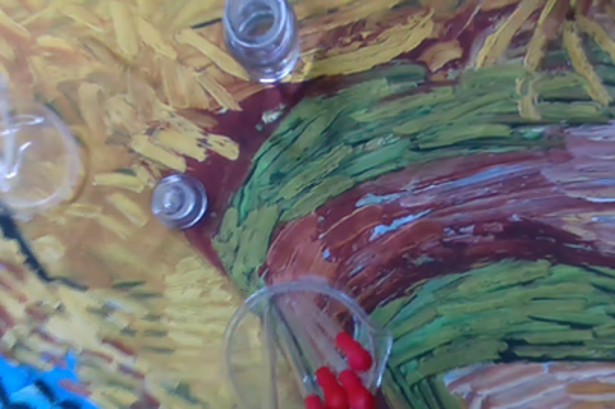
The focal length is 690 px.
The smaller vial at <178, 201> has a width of 1.5 in.
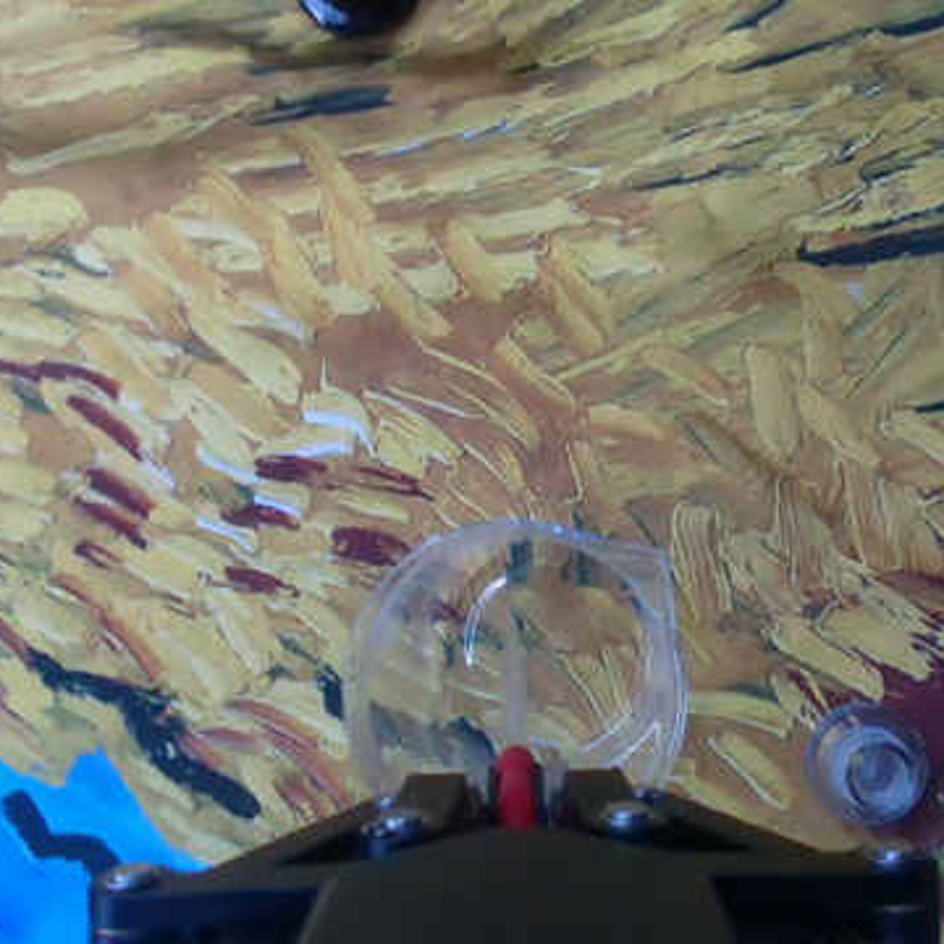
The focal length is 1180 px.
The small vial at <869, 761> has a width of 1.5 in.
